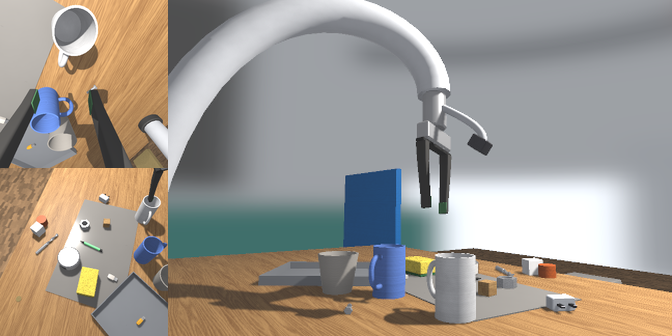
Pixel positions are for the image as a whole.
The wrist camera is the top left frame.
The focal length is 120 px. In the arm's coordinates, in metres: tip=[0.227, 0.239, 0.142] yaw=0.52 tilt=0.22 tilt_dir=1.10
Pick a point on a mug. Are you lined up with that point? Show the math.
Mug: pixel (73, 32)
Going straight down, the gripper lands at: (56, 52)
Gap right in the picture ≈ 0.041 m
Gap up in the picture ≈ 0.044 m
Picture right, in the arm's axes = (cos(yaw), sin(yaw)) = (cos(0.52), sin(0.52)) = (0.868, 0.497)
Picture up, in the arm's axes = (-sin(yaw), cos(yaw)) = (-0.497, 0.868)
Move = gap right × picture right + gap up × picture up = 0.041 × (0.868, 0.497) + 0.044 × (-0.497, 0.868) = (0.014, 0.059) m
New position = tip + move = (0.227, 0.239) + (0.014, 0.059) = (0.241, 0.298) m
Distance to move = √(0.014² + 0.059²) = 0.061 m
Lined up (within 0.02 m)? 0.061 ≥ 0.02, so no
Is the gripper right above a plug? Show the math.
Plug: pixel (1, 120)
Going straight down, the gripper lands at: (56, 52)
Gap right in the picture ≈ -0.172 m
Gap up in the picture ≈ -0.190 m
Picture right, in the arm's axes = (cos(yaw), sin(yaw)) = (cos(0.52), sin(0.52)) = (0.868, 0.497)
Picture up, in the arm's axes = (-sin(yaw), cos(yaw)) = (-0.497, 0.868)
Move = gap right × picture right + gap up × picture up = -0.172 × (0.868, 0.497) + (-0.190) × (-0.497, 0.868) = (-0.055, -0.250) m
New position = tip + move = (0.227, 0.239) + (-0.055, -0.250) = (0.172, -0.011) m
Distance to move = √((-0.055)² + (-0.250)²) = 0.256 m
Lined up (within 0.02 m)? 0.256 ≥ 0.02, so no
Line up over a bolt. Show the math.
Bolt: pixel (92, 88)
Going straight down, the gripper lands at: (56, 52)
Gap right in the picture ≈ 0.099 m
Gap up in the picture ≈ -0.109 m
Picture right, in the arm's axes = (cos(yaw), sin(yaw)) = (cos(0.52), sin(0.52)) = (0.868, 0.497)
Picture up, in the arm's axes = (-sin(yaw), cos(yaw)) = (-0.497, 0.868)
Move = gap right × picture right + gap up × picture up = 0.099 × (0.868, 0.497) + (-0.109) × (-0.497, 0.868) = (0.140, -0.045) m
New position = tip + move = (0.227, 0.239) + (0.140, -0.045) = (0.367, 0.194) m
Distance to move = √(0.140² + (-0.045)²) = 0.147 m
Lined up already (within 0.02 m)? 0.147 ≥ 0.02, so no
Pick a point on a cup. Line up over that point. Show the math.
Cup: pixel (62, 139)
Going straight down, the gripper lands at: (56, 52)
Gap right in the picture ≈ 0.002 m
Gap up in the picture ≈ -0.272 m
Picture right, in the arm's axes = (cos(yaw), sin(yaw)) = (cos(0.52), sin(0.52)) = (0.868, 0.497)
Picture up, in the arm's axes = (-sin(yaw), cos(yaw)) = (-0.497, 0.868)
Move = gap right × picture right + gap up × picture up = 0.002 × (0.868, 0.497) + (-0.272) × (-0.497, 0.868) = (0.137, -0.235) m
New position = tip + move = (0.227, 0.239) + (0.137, -0.235) = (0.364, 0.004) m
Distance to move = √(0.137² + (-0.235)²) = 0.272 m
Lined up already (within 0.02 m)? 0.272 ≥ 0.02, so no
